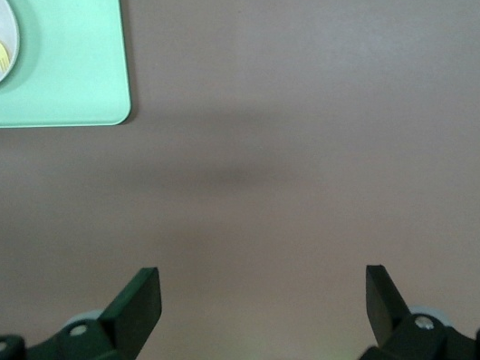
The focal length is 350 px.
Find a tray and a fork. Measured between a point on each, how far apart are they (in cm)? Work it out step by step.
Tray: at (68, 79), depth: about 55.8 cm
Fork: at (1, 56), depth: about 54.7 cm
Offset in the image plane: about 10.4 cm
Depth offset = 55.8 - 54.7 = 1.1 cm
Straight-line distance = sqrt(offset in the image plane^2 + depth offset^2) = sqrt(10.4^2 + 1.1^2) = 10.5 cm
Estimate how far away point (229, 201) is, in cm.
59.2
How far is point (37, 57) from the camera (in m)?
0.553
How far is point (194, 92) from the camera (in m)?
0.558
